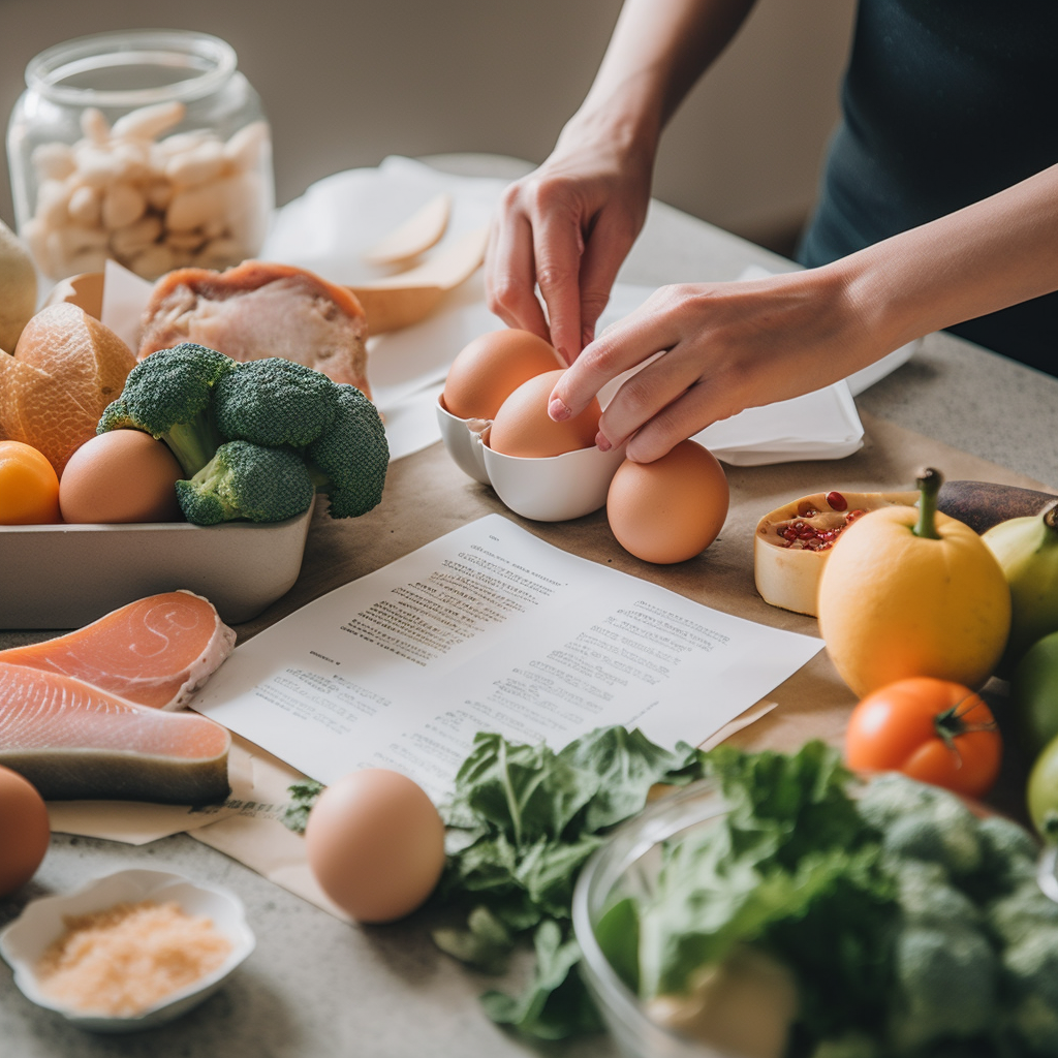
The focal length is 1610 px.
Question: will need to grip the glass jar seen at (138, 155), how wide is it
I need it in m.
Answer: 0.128 meters.

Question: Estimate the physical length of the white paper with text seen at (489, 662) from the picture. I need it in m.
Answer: 0.236 meters.

